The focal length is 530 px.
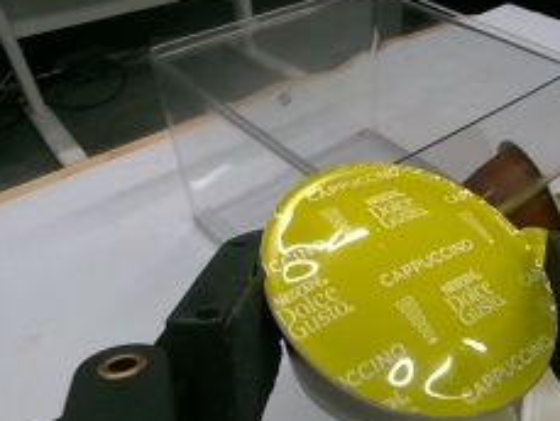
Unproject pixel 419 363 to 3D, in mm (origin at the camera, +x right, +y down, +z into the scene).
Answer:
(21, 23, 76)

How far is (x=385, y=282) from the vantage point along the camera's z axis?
0.274 ft

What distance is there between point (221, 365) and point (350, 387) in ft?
0.062

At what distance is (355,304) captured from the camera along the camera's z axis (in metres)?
0.081

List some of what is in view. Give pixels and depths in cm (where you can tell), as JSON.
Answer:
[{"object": "box", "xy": [380, 67]}, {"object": "capsule", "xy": [407, 285], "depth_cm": 8.4}]

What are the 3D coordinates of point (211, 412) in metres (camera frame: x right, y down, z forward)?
(-0.009, 0.027, 0.072)

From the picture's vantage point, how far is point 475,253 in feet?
0.295

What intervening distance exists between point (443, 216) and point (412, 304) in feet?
0.068

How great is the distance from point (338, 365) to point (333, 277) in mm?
14

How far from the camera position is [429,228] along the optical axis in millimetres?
92

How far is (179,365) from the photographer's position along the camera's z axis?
72 millimetres

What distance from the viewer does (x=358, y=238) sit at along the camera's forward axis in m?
0.089

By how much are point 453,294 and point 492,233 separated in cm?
1.8

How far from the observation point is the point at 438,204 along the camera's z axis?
3.79 inches

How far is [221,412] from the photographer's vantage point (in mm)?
72
